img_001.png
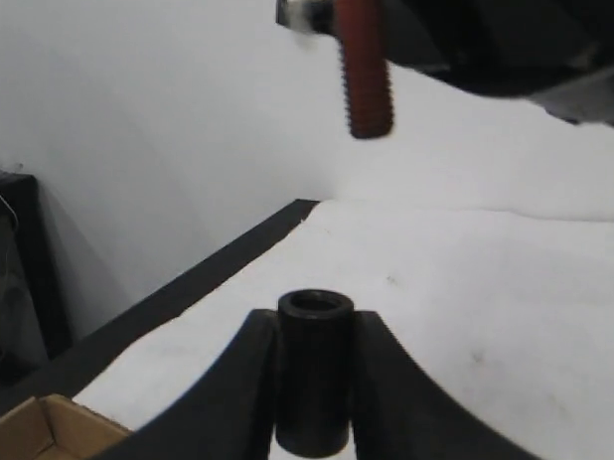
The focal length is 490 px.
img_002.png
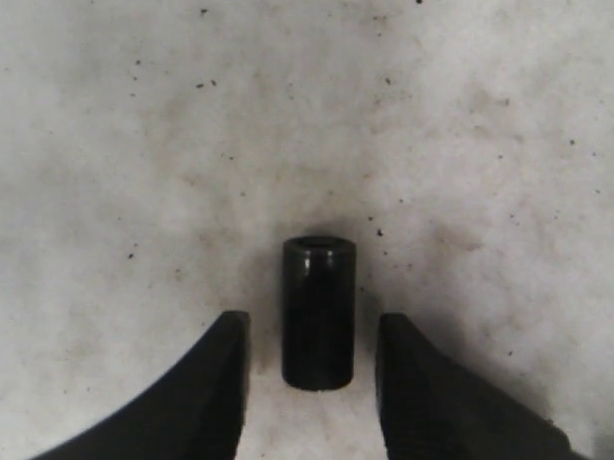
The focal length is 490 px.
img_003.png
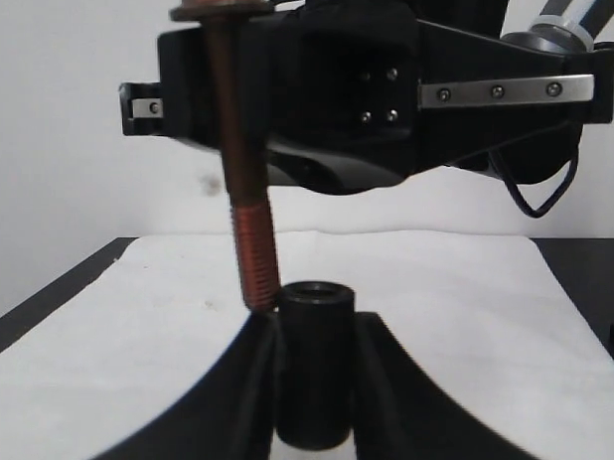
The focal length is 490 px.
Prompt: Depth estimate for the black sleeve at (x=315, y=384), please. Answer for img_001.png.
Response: ~4.3 in

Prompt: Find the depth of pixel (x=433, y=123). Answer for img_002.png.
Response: ~4.8 in

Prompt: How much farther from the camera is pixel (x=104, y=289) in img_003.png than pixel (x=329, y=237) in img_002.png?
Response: 19.7 in

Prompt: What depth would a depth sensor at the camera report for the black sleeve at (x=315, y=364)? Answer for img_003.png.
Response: ~4.1 in

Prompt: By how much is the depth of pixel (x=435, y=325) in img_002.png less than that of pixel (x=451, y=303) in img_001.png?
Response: 14.6 in

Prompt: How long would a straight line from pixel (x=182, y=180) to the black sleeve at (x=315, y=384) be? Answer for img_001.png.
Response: ~33.7 in

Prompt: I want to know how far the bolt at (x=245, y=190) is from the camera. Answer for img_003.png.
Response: ~4.4 in

